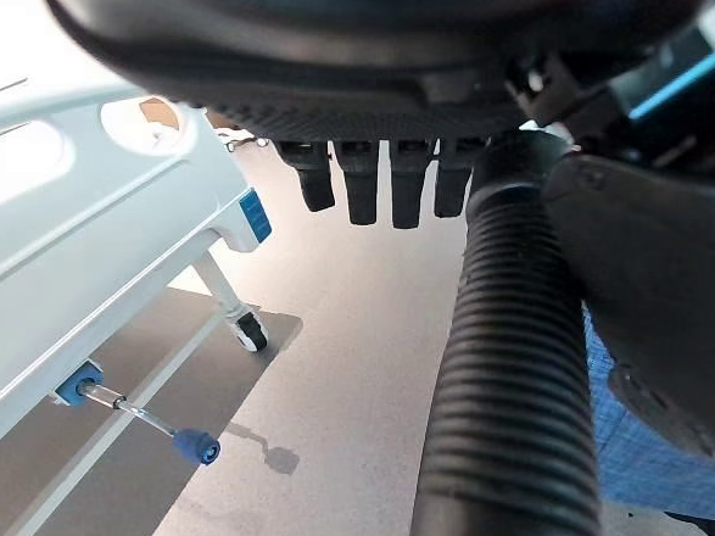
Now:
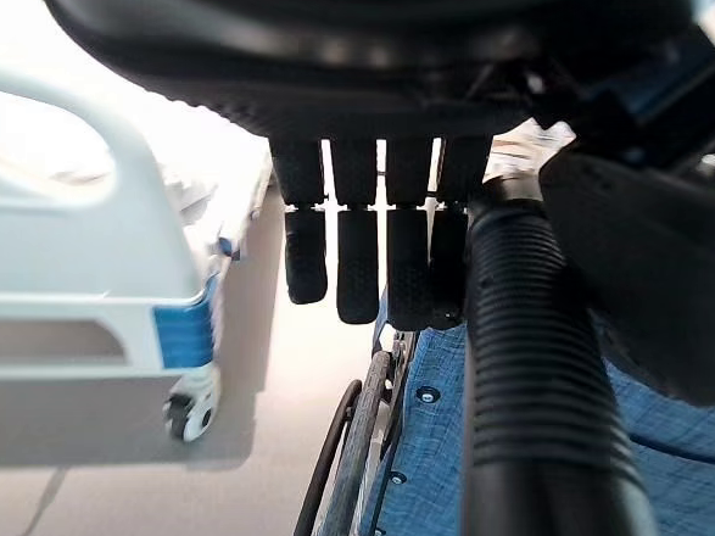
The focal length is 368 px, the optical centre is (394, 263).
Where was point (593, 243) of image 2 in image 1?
on the gripper
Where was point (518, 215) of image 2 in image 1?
on the gripper
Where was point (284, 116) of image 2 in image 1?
on the gripper
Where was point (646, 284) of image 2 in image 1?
on the gripper
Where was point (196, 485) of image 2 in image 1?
[309, 468]
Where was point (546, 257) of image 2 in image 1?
on the gripper
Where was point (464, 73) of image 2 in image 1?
on the gripper
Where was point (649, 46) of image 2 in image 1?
on the gripper
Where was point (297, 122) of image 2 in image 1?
on the gripper
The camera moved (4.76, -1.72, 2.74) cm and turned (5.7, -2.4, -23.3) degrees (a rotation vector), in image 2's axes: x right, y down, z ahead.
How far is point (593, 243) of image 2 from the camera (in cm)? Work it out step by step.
Same point in image 1: it moves with the camera, so can't triangulate
Depth ≈ 6.0 cm
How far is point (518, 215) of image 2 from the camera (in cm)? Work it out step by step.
Same point in image 1: it moves with the camera, so can't triangulate
Depth ≈ 7.9 cm
